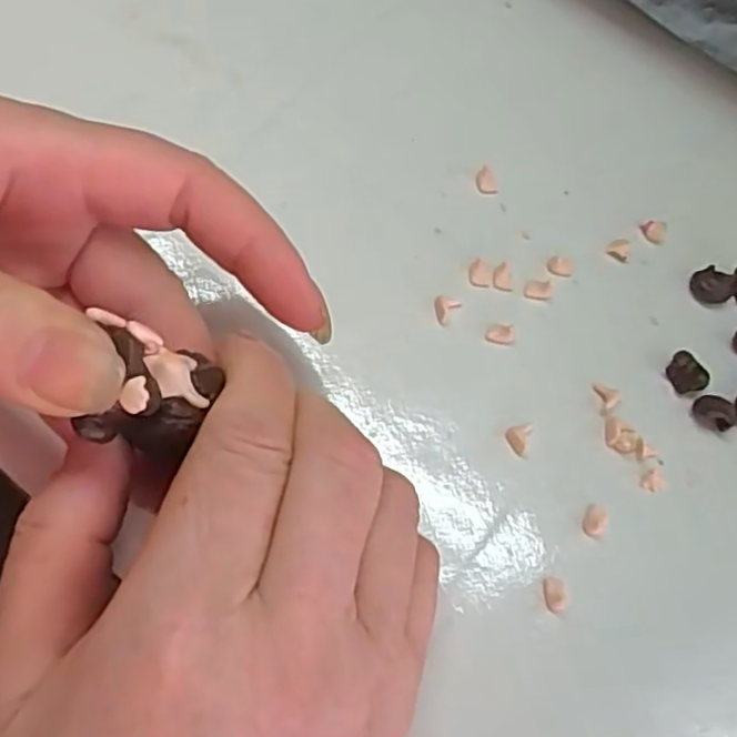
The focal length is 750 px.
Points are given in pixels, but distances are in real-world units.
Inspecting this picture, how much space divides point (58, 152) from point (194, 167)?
2.9 centimetres

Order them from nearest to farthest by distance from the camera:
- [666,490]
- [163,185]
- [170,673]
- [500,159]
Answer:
[170,673] → [163,185] → [666,490] → [500,159]

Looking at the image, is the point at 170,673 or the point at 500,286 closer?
the point at 170,673

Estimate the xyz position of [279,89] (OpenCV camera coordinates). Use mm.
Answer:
(-29, -91, 245)

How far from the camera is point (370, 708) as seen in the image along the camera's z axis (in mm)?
151

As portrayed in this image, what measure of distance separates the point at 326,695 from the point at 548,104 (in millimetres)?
191

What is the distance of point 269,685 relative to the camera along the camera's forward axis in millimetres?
136

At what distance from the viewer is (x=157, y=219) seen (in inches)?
6.90

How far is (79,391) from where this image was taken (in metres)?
0.135

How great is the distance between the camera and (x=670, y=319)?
0.221m

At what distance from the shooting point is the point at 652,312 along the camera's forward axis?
222 mm

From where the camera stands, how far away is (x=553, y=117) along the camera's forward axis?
0.796 feet

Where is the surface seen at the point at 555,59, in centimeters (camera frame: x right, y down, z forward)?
(6.2, -10.3, 25.1)

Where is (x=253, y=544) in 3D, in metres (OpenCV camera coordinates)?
(-0.022, 0.034, 0.144)

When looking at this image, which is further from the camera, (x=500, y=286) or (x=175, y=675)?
(x=500, y=286)

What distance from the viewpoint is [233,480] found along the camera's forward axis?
0.146 meters

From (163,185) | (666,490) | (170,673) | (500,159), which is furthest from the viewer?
(500,159)

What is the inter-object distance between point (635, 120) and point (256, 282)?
0.146 m

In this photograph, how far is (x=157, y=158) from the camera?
16.8 centimetres

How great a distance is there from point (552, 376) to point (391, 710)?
0.101 metres

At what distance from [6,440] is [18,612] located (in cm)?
6.3

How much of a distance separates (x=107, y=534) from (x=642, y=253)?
0.170 meters

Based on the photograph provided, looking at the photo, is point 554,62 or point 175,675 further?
point 554,62
